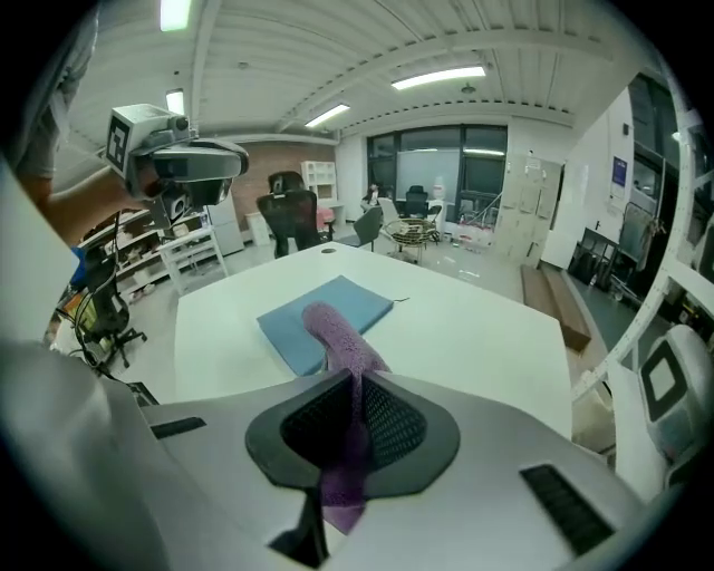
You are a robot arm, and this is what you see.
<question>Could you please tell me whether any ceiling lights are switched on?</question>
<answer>Yes, they are on.</answer>
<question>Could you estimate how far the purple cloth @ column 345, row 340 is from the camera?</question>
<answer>0.12 m</answer>
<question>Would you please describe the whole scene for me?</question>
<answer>This is a wide, fisheye view of a bright indoor workspace with a white table in front, where a gripper holds a purple cloth near a flat blue item. Several chairs, shelves and cabinets stand around the room, with large dark windows at the back. An arm at the upper left reaches in with another gripper-like device.</answer>
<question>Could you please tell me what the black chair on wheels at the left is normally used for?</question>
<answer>It is normally used for sitting on, usually at a desk.</answer>
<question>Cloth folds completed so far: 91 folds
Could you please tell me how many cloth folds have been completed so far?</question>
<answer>So far, 91 folds have been completed.</answer>
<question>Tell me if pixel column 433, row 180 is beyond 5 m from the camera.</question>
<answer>no</answer>
